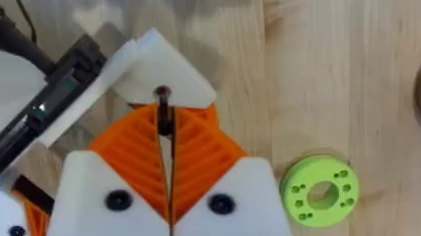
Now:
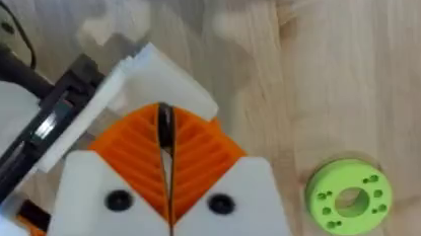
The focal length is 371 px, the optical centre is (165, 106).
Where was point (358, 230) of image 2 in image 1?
[327, 222]
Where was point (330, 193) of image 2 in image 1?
[303, 187]
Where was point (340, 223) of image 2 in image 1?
[311, 215]
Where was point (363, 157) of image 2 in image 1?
[335, 153]
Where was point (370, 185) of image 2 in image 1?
[340, 180]
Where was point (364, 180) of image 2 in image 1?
[335, 175]
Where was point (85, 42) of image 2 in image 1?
[76, 28]
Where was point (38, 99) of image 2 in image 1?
[44, 74]
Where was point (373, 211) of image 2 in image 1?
[342, 204]
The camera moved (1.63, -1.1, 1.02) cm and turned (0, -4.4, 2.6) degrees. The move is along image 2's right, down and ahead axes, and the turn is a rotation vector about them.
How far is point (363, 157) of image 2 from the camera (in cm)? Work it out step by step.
Same point in image 1: (335, 153)
Lens distortion: small
Corrected for the turn = (335, 153) rotated by (0, 4.4, -2.6) degrees = (373, 146)
Disparity in y = 146 − 157 = -11 px
Pixels from centre = 146 − 106 = 40 px
Depth = (focal length × move down − pixels from centre × move ahead) ÷ disparity = (371 × (-1.1) − 40 × 1.02) ÷ (-11) = (-408.1 − 40.8) ÷ (-11) = -448.9 ÷ (-11) = 40.8 cm
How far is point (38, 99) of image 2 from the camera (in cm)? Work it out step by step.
Same point in image 1: (44, 74)
Lens distortion: small
Corrected for the turn = (44, 74) rotated by (0, 4.4, -2.6) degrees = (74, 79)
Disparity in x = 74 − 38 = 36 px
Pixels from centre = 74 − 165 = -91 px
Depth = (focal length × move right − pixels from centre × move ahead) ÷ disparity = (371 × 1.63 − (-91) × 1.02) ÷ 36 = (604.73 − (-92.82)) ÷ 36 = 697.55 ÷ 36 = 19.4 cm
